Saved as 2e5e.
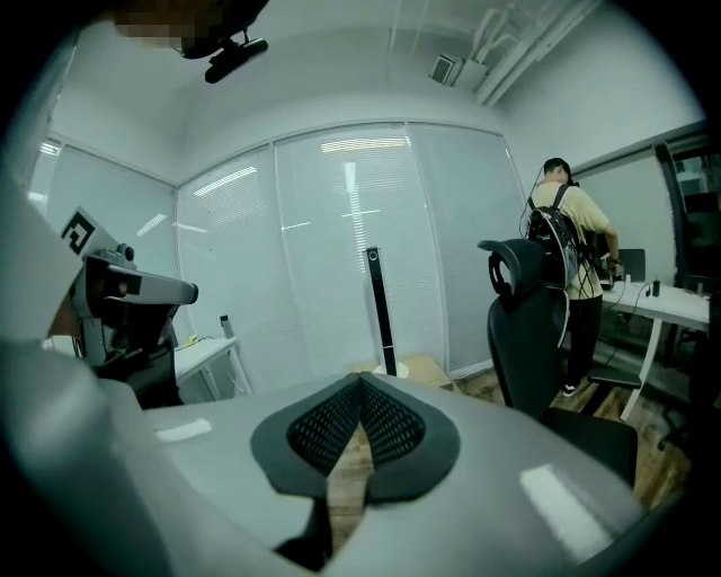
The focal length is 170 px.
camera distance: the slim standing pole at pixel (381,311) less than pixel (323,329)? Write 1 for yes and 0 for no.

1

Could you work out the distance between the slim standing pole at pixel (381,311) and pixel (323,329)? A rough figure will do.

0.6 m

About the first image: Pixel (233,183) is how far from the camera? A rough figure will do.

1.2 m

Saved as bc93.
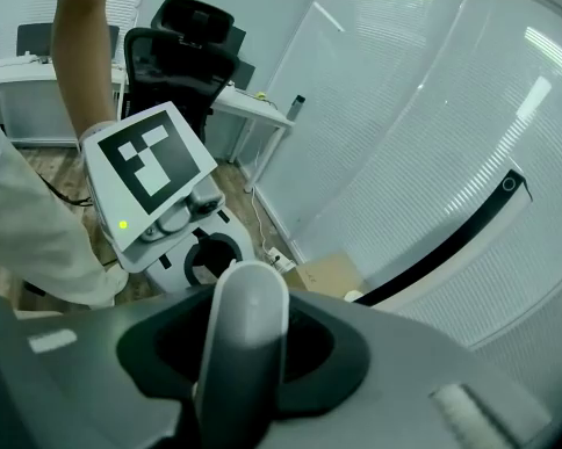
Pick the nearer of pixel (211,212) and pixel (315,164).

pixel (211,212)

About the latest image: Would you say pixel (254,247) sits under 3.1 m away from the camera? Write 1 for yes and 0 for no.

1

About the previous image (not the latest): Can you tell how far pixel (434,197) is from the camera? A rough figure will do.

1.2 m

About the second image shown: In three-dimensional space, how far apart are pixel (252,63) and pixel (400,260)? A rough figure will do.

1.8 m

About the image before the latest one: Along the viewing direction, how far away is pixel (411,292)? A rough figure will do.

1.3 m

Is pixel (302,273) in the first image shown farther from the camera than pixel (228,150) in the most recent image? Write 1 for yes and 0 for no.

0

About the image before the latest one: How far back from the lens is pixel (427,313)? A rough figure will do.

1.3 m

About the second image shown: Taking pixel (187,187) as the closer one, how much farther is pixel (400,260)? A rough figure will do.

0.8 m

